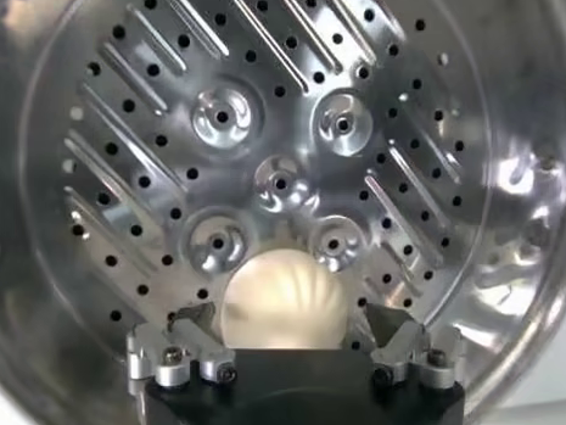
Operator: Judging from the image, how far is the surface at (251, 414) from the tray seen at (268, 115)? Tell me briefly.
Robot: Estimated: 168 millimetres.
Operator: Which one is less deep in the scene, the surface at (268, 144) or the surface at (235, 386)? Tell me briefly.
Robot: The surface at (235, 386) is closer to the camera.
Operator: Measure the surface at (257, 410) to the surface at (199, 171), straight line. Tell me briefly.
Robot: Approximately 147 millimetres.
